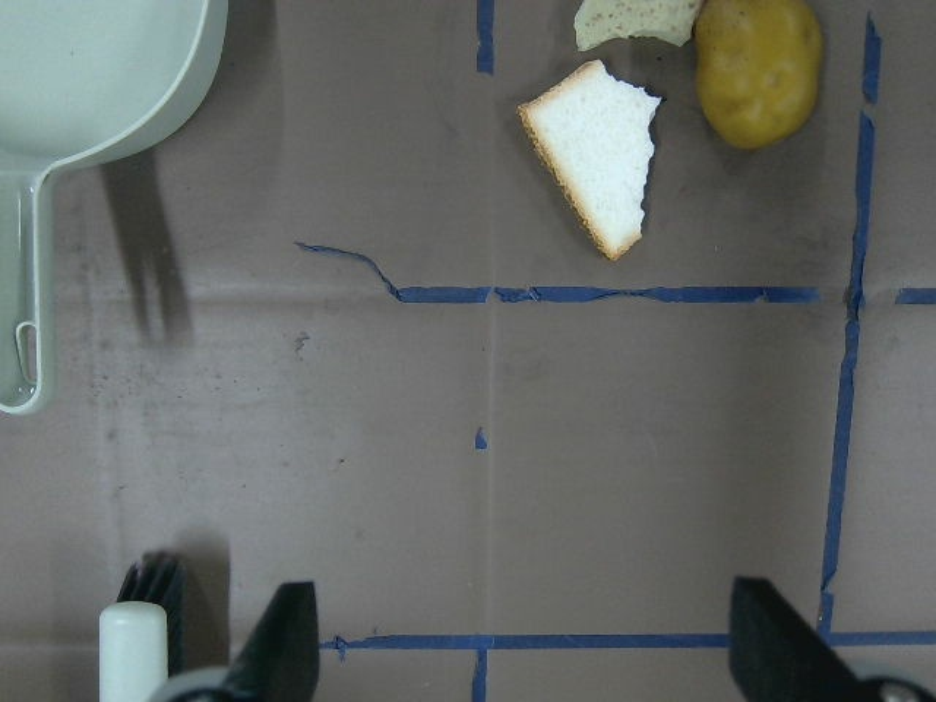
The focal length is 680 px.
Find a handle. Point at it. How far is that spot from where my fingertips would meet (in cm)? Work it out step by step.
Where the fingertips would meet: at (520, 595), depth ≈ 16.0 cm
Handle: at (27, 344), depth ≈ 37.2 cm
Ahead = object depth - fingertip depth = 37.2 - 16.0 = 21.2 cm
Right of the fingertips ≈ -25.5 cm
Down from the fingertips ≈ -6.1 cm
Total distance = √(ahead² + right² + down²) = √(21.2² + (-25.5)² + (-6.1)²) = 33.7 cm
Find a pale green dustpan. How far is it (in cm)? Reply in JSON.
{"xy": [103, 76], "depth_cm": 40.9}
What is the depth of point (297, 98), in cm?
41.5
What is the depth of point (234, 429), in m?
0.447
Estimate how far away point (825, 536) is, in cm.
46.2
